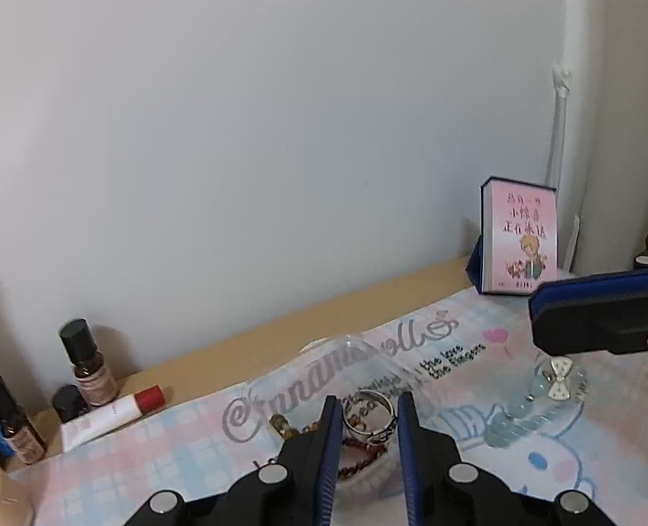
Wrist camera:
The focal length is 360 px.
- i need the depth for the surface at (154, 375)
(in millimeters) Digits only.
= 323
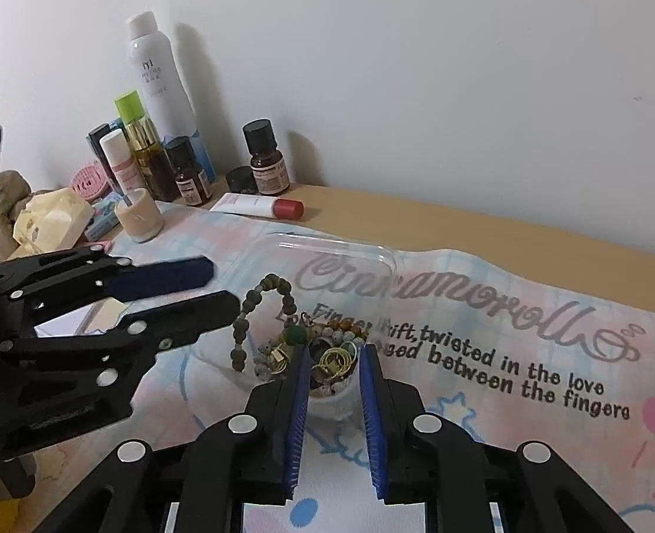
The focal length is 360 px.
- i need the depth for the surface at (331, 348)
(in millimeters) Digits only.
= 212
